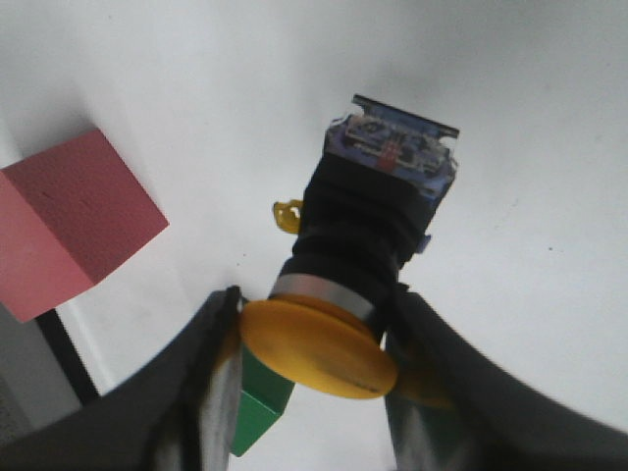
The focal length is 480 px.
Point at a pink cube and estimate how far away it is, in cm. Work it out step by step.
Location: (77, 213)
Endpoints: (27, 159), (95, 283)
Size in pixels = sqrt((95 - 27)^2 + (283 - 159)^2) = 141 px
Actual size ≈ 5.7 cm
Depth = focal length * actual size / size in pixels = 480 * 5.7 / 141 = 19.4 cm
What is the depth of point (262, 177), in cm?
22.9
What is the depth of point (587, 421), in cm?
6.6
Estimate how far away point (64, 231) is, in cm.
20.1
